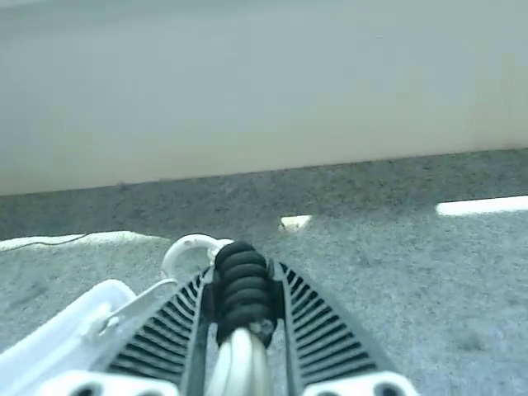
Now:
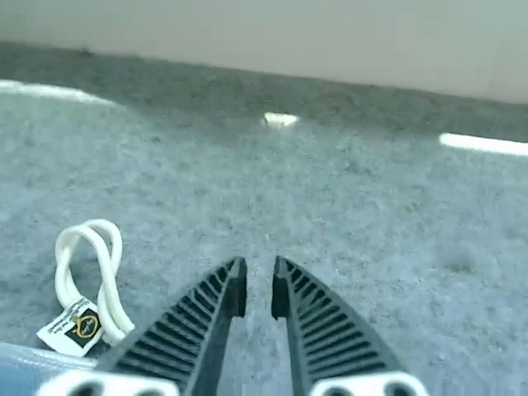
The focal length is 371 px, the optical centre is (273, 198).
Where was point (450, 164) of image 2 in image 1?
[450, 235]
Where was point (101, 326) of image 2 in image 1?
out of view
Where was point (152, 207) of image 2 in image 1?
hidden
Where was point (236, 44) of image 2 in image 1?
[244, 154]
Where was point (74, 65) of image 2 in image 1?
[116, 202]
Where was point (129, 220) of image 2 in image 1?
hidden
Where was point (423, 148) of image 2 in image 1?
[424, 222]
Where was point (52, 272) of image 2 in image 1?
out of view
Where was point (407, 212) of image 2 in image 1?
[417, 298]
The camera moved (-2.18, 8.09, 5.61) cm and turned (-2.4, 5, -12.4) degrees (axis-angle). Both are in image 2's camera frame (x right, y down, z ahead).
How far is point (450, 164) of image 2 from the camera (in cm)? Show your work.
In image 1: (450, 235)
Lens distortion: small
Corrected for the turn = (450, 235) rotated by (2.4, -5, 12.4) degrees = (401, 251)
Shift in y = 251 − 164 = 87 px
Pixels from centre = 251 − 198 = 53 px
Depth = (focal length × move down − pixels from centre × move ahead) ÷ shift = (371 × 8.09 − 53 × 5.61) ÷ 87 = (3001.39 − 297.33) ÷ 87 = 2704.06 ÷ 87 = 31.1 cm
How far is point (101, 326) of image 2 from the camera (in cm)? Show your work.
In image 1: out of view, so can't triangulate
Depth by eye ≈ 18.7 cm
